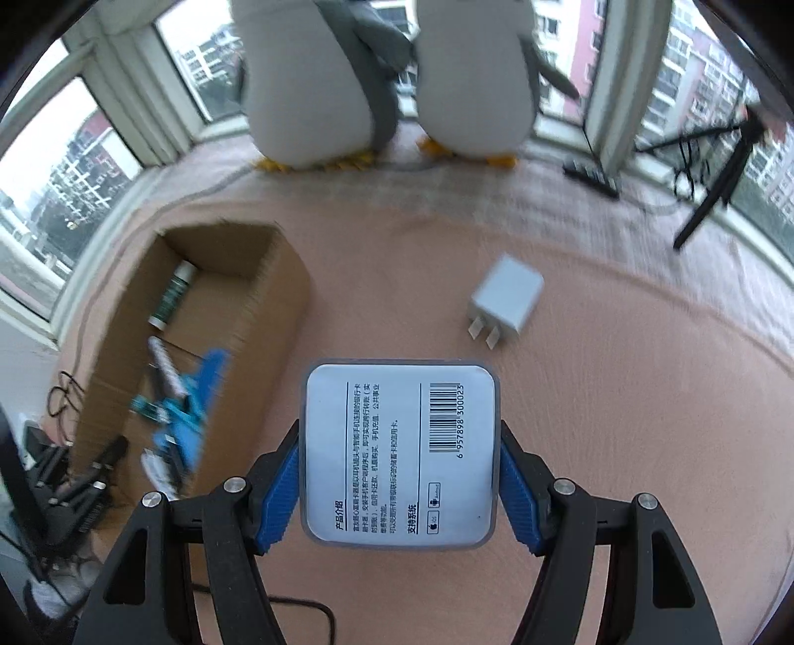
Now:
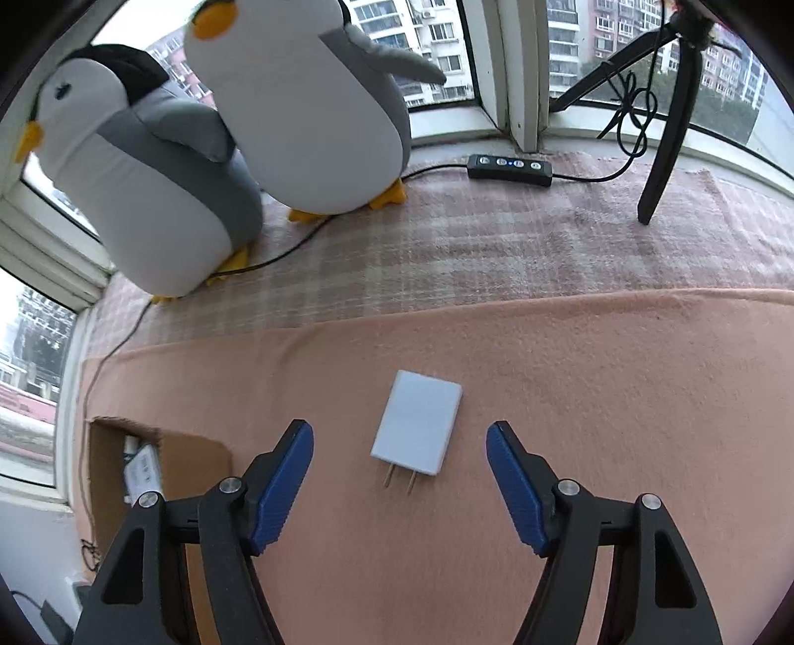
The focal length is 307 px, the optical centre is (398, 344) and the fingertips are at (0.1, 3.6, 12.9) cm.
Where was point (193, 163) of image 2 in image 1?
[371, 67]
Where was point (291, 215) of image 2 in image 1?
[423, 143]
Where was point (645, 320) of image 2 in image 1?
[665, 304]
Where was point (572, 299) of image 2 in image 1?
[618, 268]
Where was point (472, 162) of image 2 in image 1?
[568, 163]
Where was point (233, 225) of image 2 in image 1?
[378, 127]
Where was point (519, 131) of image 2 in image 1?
[606, 157]
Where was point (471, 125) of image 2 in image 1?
[574, 141]
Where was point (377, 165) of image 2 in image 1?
[509, 130]
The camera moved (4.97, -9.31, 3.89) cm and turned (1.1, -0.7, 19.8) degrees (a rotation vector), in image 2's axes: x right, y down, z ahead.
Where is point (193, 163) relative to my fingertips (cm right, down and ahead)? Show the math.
Match in image 1: (371, 67)
Lens distortion: too large to triangulate
Depth by eye ≈ 16.5 cm
Right of the camera ≈ -15.7 cm
Down from the camera ≈ -13.9 cm
Offset = (right, down, depth) − fingertips = (-15.7, -13.9, 16.5) − (0.1, 3.6, 12.9) = (-15.8, -17.5, 3.6) cm
Between the fingers? no
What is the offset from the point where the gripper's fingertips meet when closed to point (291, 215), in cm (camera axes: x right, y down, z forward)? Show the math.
Match in image 1: (423, 143)
Lens distortion: large, but it mostly cancels out here
With the camera's turn undone = (423, 143) rotated by (-1.1, 0.7, -19.8) degrees = (359, 154)
Disparity in x = 359 − 291 = 68 px
Pixels from centre = 359 − 398 = -39 px
Depth = (focal length × move right − pixels from centre × move ahead) / disparity = (307 × 4.97 − (-39) × 3.89) / 68 = (1525.79 − (-151.71)) / 68 = 1677.5 / 68 = 24.7 cm
Right of the camera ≈ -9.7 cm
Down from the camera ≈ -11.7 cm
Offset = (right, down, depth) − fingertips = (-9.7, -11.7, 24.7) − (0.1, 3.6, 12.9) = (-9.8, -15.3, 11.8) cm
Between the fingers? no
